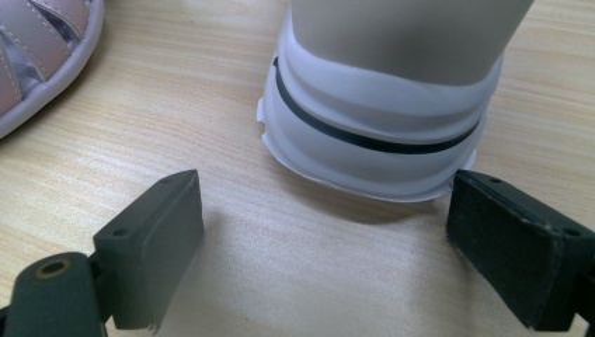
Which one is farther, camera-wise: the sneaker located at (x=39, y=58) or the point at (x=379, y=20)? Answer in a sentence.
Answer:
That would be the sneaker located at (x=39, y=58).
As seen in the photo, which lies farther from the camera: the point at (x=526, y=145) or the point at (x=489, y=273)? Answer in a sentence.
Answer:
The farther one is the point at (x=526, y=145).
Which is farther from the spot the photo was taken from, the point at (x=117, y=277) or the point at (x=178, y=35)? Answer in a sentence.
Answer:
My answer is the point at (x=178, y=35).
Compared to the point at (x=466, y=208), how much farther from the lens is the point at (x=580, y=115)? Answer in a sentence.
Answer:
The gap is 0.043 m.
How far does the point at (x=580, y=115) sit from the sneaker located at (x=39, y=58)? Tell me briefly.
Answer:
Around 0.217 m.
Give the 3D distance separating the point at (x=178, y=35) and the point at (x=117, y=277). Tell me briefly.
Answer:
Approximately 0.126 m.
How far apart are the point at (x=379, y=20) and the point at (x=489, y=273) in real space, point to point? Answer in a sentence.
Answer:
That's roughly 0.067 m.
